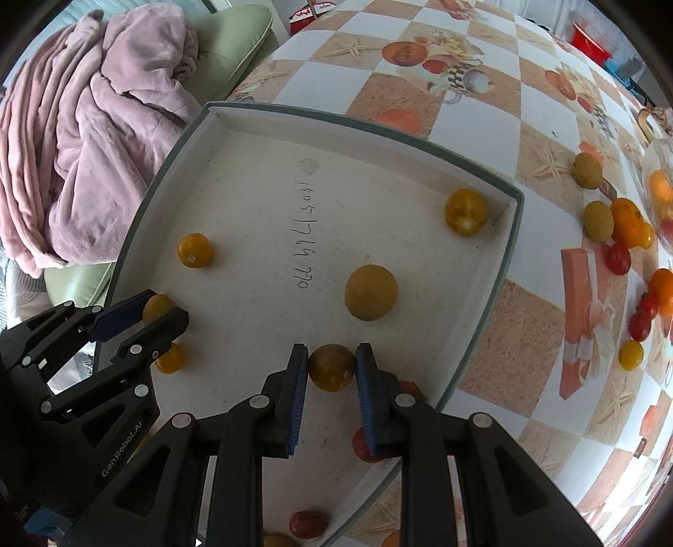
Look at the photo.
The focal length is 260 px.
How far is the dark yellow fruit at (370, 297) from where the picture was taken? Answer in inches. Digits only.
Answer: 4.3
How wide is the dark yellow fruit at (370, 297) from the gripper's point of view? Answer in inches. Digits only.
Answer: 0.9
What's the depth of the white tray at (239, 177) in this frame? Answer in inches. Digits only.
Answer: 6.1
